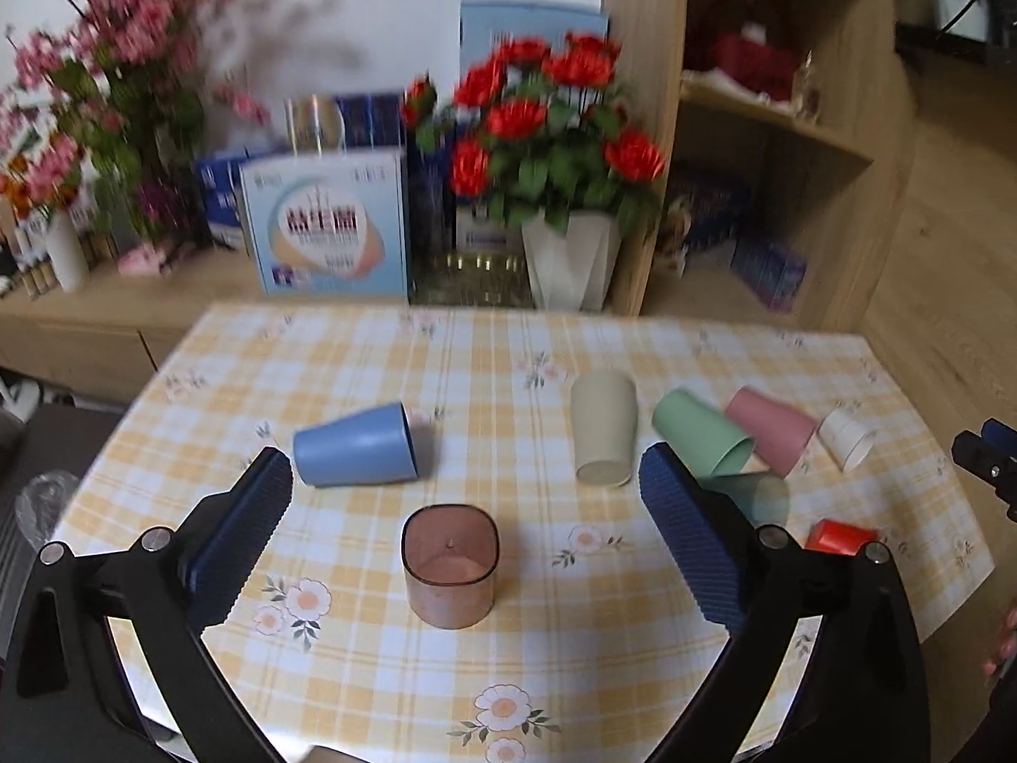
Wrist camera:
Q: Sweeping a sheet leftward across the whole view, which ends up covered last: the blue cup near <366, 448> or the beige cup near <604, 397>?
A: The blue cup.
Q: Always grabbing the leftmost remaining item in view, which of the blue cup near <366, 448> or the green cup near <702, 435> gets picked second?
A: The green cup.
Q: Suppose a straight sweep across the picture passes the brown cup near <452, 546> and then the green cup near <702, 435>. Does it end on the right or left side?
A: Right.
